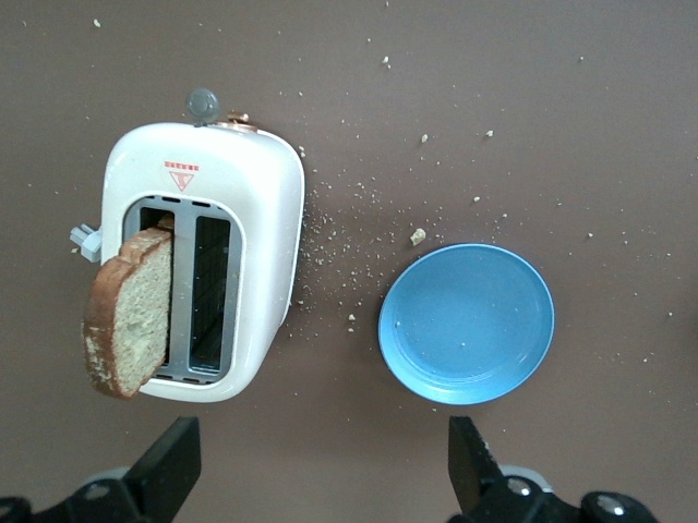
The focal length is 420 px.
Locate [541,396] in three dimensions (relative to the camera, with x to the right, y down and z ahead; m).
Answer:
(0.236, 0.163, 0.525)

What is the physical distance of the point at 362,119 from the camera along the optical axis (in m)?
0.435

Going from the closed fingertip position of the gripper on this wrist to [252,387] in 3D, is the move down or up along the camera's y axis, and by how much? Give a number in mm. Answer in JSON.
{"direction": "down", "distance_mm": 89}

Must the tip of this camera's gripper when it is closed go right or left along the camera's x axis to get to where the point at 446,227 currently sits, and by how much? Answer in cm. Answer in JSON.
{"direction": "right", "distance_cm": 11.4}

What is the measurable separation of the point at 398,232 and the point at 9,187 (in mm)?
426

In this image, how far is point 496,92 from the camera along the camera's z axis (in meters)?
0.427

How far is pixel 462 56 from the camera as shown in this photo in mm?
418

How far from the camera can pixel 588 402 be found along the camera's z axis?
0.527 metres

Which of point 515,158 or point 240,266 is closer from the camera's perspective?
point 240,266

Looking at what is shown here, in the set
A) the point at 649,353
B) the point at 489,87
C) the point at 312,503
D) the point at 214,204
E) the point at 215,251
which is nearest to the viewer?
the point at 214,204

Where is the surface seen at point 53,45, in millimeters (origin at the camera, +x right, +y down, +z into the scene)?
(-296, -219, 416)

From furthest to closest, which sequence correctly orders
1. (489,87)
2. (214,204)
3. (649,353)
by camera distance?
(649,353) → (489,87) → (214,204)

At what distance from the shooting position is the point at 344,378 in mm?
520

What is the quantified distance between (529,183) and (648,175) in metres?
0.128

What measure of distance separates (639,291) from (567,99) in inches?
9.32

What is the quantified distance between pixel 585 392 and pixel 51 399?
0.672 m

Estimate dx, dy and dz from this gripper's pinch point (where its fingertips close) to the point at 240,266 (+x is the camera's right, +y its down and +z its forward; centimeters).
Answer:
(-7.2, -6.2, 14.6)

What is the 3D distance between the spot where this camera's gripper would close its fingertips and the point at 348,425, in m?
0.401

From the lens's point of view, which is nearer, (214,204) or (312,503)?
(214,204)

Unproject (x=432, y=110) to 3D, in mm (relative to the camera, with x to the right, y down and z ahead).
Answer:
(82, -159, 432)

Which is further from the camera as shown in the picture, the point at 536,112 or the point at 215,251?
the point at 536,112

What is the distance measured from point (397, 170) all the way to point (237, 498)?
1.586 ft

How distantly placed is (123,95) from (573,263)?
51.6 centimetres

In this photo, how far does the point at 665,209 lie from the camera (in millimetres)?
459

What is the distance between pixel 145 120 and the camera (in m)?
0.435

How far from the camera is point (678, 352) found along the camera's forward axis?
1.665 feet

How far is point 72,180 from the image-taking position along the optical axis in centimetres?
45.2
